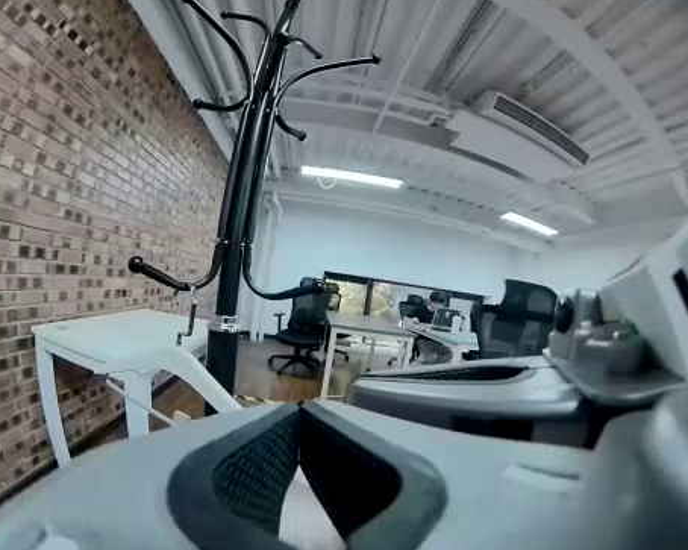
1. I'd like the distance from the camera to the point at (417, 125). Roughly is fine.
Around 2.2 m
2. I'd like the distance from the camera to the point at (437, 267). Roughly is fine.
Around 4.3 m
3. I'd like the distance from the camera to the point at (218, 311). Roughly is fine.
Around 0.3 m
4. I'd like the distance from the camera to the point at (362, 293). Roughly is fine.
Around 4.2 m
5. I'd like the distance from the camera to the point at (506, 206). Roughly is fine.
Around 3.8 m
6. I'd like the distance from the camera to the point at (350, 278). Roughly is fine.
Around 4.1 m
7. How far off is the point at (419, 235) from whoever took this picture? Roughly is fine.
Around 4.2 m
